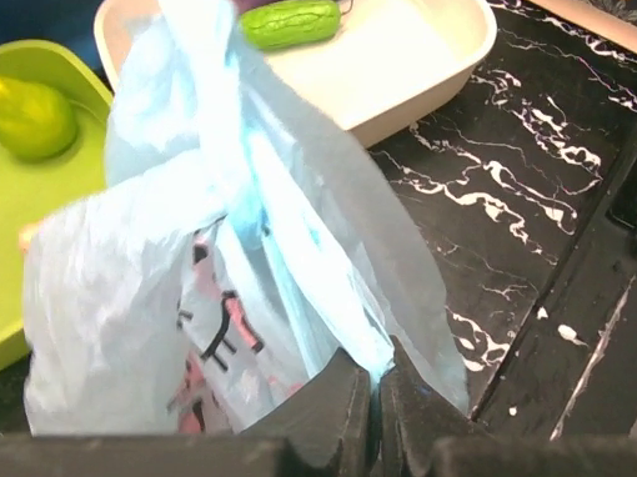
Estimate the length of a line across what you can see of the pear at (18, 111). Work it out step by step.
Actual size ~ 6.9 cm
Endpoints: (6, 147), (29, 82)
Size in pixels = sqrt((29 - 6)**2 + (147 - 82)**2) = 69 px
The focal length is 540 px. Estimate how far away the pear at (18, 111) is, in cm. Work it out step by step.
Depth = focal length * actual size / size in pixels = 540 * 6.9 / 69 = 54.0 cm
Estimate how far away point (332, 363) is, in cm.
11.5
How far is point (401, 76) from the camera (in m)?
0.60
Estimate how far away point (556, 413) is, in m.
0.47
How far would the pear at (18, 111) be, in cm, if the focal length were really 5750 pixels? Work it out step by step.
Depth = focal length * actual size / size in pixels = 5750 * 6.9 / 69 = 575.0 cm
